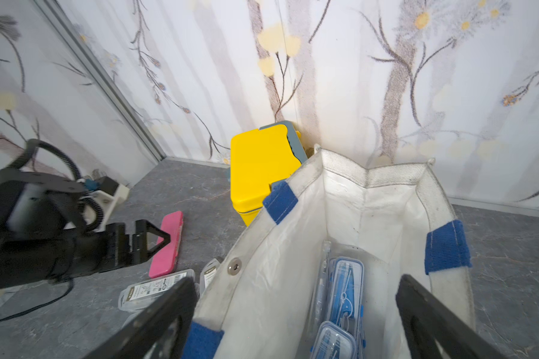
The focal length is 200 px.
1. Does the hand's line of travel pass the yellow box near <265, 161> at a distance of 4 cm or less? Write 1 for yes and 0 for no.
0
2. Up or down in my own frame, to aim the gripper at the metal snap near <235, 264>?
down
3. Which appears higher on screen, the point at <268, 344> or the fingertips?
the fingertips
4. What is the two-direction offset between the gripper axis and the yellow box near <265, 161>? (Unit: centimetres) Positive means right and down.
(-5.9, 7.8)
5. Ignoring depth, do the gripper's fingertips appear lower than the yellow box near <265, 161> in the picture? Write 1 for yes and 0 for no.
1
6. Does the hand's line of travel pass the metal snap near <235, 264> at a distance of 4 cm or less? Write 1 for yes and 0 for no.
0
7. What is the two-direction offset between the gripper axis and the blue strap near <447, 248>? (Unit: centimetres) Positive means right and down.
(12.8, 3.9)
